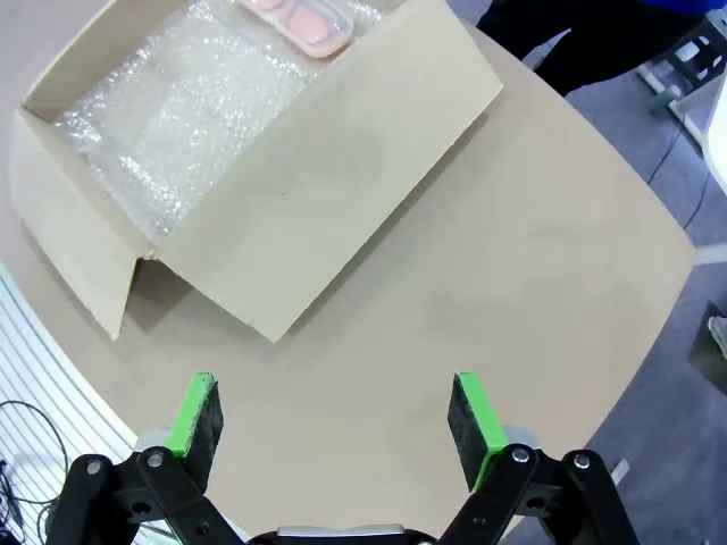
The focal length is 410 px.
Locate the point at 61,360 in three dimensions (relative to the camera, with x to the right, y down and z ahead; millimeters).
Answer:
(-347, 92, 375)

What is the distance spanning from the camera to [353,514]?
1.239 feet

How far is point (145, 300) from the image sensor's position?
0.383 m

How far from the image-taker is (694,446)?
1271 mm

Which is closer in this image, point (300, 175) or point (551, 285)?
point (300, 175)

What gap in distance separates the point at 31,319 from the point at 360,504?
0.437 meters

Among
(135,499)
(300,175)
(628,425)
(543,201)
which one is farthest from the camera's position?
(628,425)

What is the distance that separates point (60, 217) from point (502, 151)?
445 mm

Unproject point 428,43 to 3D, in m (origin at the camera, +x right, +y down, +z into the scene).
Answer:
(0.059, -0.216, 0.328)

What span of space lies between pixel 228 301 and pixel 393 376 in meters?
0.170

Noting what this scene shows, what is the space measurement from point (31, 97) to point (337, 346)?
1.378 feet

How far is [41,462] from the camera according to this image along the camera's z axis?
1.197ft

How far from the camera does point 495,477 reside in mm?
87

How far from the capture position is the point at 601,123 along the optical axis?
1.328m

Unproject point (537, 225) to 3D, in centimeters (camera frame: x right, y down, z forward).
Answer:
(18.1, -5.8, 39.9)

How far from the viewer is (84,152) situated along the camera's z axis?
34.8 centimetres

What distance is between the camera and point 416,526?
0.379 m

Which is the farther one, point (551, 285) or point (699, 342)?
point (699, 342)

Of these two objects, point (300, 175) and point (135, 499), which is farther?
point (300, 175)

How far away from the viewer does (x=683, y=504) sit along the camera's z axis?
1.252 metres

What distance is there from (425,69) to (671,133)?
1689 millimetres

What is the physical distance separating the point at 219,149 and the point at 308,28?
0.523ft

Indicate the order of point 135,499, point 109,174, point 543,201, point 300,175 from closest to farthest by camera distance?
point 135,499 → point 300,175 → point 109,174 → point 543,201
